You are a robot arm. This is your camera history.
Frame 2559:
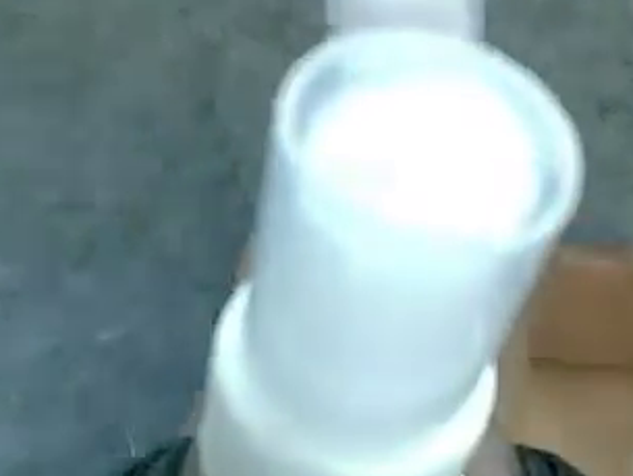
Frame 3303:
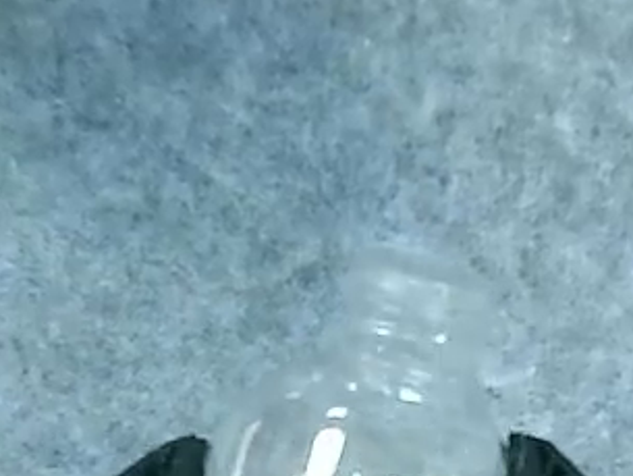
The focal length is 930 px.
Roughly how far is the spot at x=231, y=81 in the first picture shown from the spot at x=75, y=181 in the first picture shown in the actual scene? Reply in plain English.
The spot at x=231, y=81 in the first picture shown and the spot at x=75, y=181 in the first picture shown are 55 millimeters apart.

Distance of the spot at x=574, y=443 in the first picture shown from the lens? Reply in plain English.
The depth at the spot at x=574, y=443 in the first picture shown is 207 millimeters.

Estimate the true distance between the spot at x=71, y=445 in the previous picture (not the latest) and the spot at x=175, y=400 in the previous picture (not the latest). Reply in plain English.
A straight line from the spot at x=71, y=445 in the previous picture (not the latest) to the spot at x=175, y=400 in the previous picture (not the latest) would be 26 millimeters long.

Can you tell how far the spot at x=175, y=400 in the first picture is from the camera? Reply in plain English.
The range from the camera to the spot at x=175, y=400 in the first picture is 227 millimeters.

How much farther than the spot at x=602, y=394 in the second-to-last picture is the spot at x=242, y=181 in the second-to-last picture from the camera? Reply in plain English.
The spot at x=242, y=181 in the second-to-last picture sits deeper in the scene than the spot at x=602, y=394 in the second-to-last picture, by 54 millimeters.

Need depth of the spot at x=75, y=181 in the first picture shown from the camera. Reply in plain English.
Measured from the camera, the spot at x=75, y=181 in the first picture shown is 273 millimeters away.

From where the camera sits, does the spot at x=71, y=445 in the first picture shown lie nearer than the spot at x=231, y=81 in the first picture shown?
yes

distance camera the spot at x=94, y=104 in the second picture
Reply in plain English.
The distance between the lens and the spot at x=94, y=104 in the second picture is 153 millimeters.

